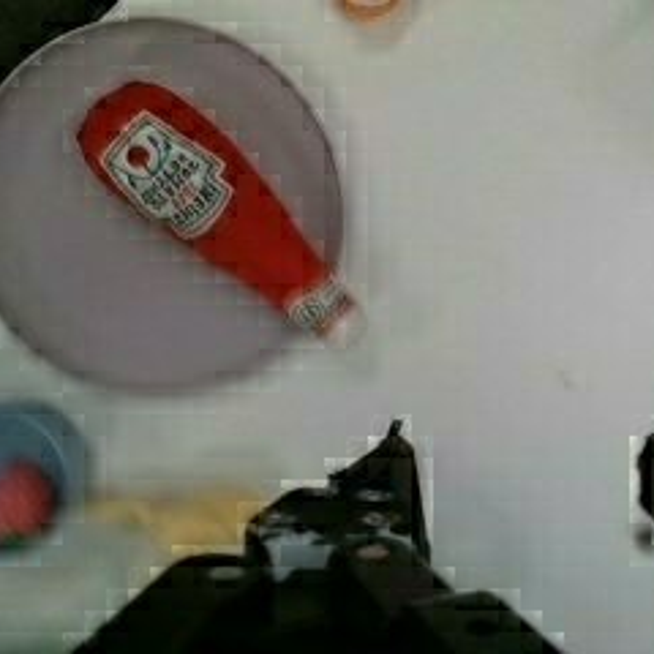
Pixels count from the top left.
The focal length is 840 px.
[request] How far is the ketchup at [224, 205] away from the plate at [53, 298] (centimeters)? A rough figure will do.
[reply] About 14 cm
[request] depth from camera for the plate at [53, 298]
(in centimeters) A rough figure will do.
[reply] About 56 cm
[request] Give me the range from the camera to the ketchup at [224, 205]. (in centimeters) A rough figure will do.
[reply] About 53 cm
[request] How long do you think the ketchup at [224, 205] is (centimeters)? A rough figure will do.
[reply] About 22 cm
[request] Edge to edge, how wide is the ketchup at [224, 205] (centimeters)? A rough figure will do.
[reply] About 6 cm
